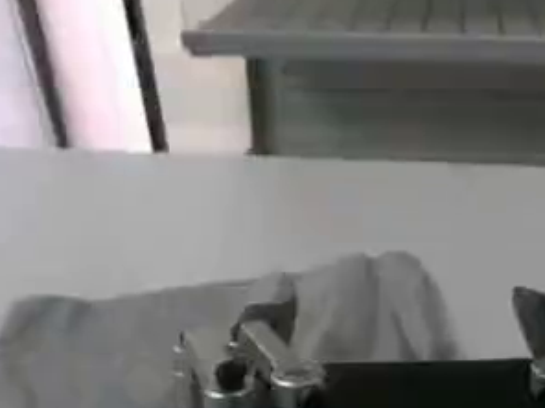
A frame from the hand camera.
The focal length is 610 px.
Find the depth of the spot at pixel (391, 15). Around 36.7 inches.
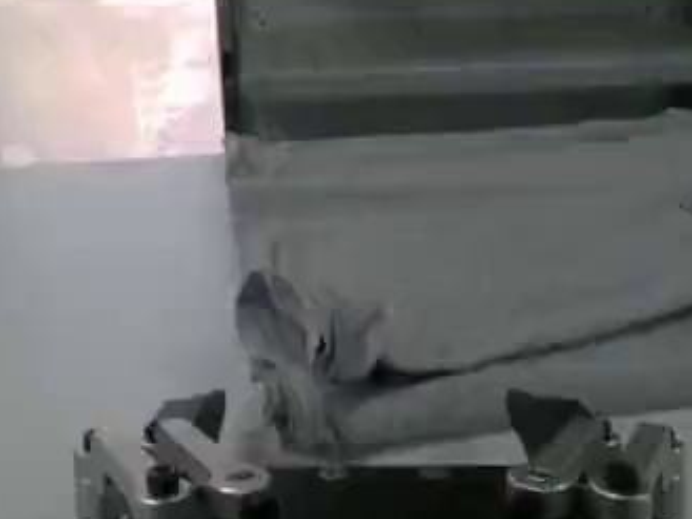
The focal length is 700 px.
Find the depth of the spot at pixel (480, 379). Around 10.0 inches.
